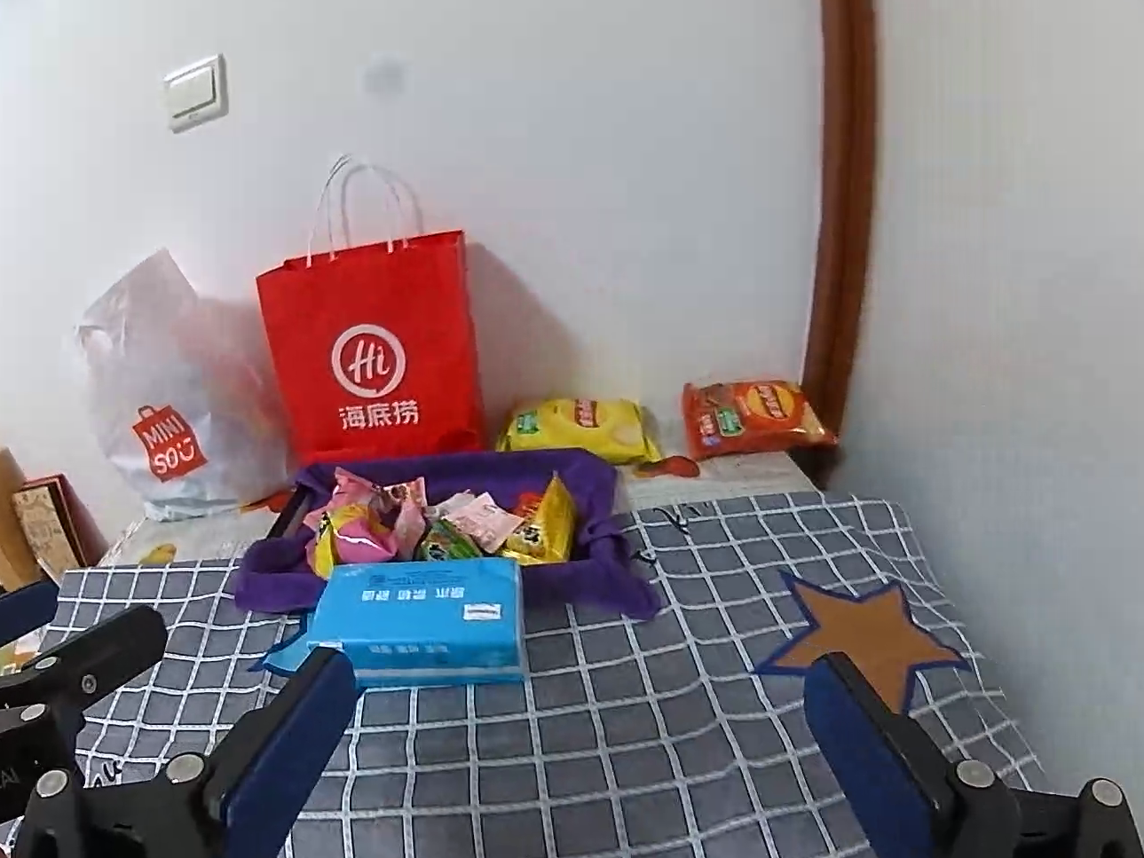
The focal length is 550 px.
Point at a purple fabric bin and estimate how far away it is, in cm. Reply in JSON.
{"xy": [276, 578], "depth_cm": 42.5}
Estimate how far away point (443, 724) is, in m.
0.35
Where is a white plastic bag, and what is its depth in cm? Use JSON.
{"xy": [187, 418], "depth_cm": 50.0}
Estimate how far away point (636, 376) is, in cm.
71.5
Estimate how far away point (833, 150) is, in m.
0.53
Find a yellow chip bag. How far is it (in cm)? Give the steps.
Pixel: (606, 429)
Opposite edges: (505, 428), (646, 432)
Apparent span = sqrt((646 - 505)^2 + (432 - 428)^2) = 141 px
Physical span: about 16.9 cm
Depth = focal length * physical span / apparent span = 550 * 16.9 / 141 = 65.9 cm
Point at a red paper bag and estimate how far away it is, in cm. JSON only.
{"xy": [370, 334], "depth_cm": 52.9}
